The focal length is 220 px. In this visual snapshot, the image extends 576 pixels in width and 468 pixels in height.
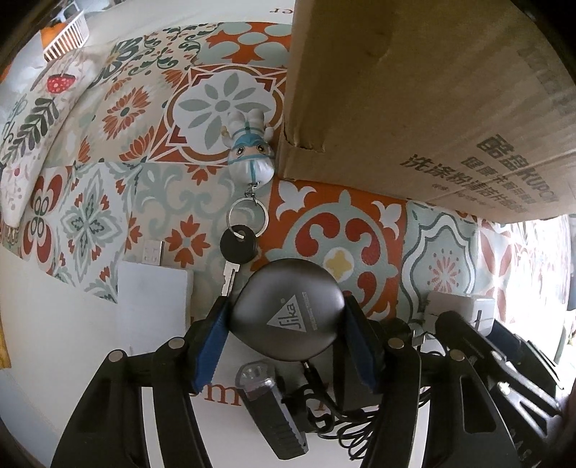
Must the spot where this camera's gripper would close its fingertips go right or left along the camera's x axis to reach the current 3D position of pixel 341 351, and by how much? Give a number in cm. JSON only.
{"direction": "right", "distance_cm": 3.0}

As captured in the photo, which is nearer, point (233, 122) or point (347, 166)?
point (347, 166)

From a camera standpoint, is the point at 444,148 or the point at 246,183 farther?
the point at 246,183

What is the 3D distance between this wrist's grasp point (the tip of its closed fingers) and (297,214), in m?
0.054

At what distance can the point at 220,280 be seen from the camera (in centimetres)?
12.4

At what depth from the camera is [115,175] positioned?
0.122 m

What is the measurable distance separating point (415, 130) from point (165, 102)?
6.78 inches

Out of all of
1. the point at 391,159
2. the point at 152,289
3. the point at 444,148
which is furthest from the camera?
the point at 152,289

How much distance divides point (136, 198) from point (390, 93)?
0.151m

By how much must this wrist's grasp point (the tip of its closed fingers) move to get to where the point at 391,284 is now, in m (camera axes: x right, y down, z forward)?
(0.070, -0.009, 0.003)

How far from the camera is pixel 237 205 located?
0.421 ft

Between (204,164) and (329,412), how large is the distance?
0.622ft

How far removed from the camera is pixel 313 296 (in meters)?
0.100

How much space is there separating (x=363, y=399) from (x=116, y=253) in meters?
0.181

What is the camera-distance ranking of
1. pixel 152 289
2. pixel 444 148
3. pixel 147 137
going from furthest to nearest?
1. pixel 147 137
2. pixel 152 289
3. pixel 444 148

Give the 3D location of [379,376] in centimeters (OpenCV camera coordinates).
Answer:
(3.3, 4.7, 6.3)

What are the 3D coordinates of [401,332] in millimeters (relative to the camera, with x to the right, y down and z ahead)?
(66, 50, 107)

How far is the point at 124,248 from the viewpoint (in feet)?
0.392

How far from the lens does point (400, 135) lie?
0.202ft

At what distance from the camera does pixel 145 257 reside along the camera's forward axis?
11.8cm

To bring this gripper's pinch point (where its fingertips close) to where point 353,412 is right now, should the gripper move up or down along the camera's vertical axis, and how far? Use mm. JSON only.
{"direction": "down", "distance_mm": 68}

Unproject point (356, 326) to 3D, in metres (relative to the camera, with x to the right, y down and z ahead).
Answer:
(0.031, 0.035, 0.088)

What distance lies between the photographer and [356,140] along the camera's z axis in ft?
0.234

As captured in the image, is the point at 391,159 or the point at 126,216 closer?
the point at 391,159

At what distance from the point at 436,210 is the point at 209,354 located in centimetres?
17.4

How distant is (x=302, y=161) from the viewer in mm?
96

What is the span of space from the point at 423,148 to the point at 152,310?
150 mm
